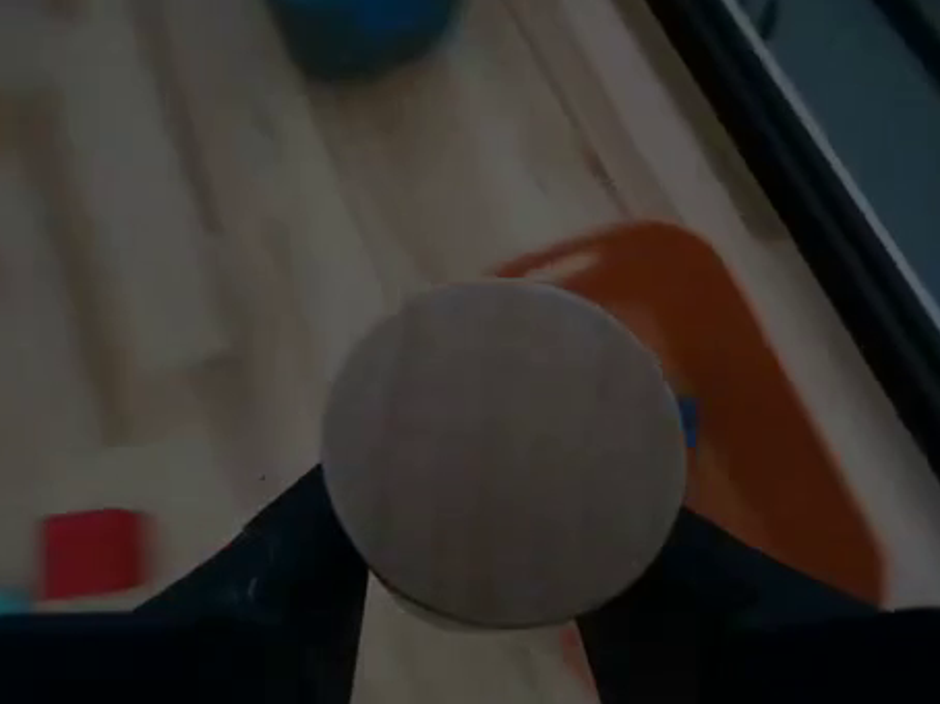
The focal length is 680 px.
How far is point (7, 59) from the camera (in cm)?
35.1
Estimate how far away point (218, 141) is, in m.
0.330
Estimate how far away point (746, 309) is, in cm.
23.0
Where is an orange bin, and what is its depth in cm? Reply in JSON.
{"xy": [767, 487], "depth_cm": 24.6}
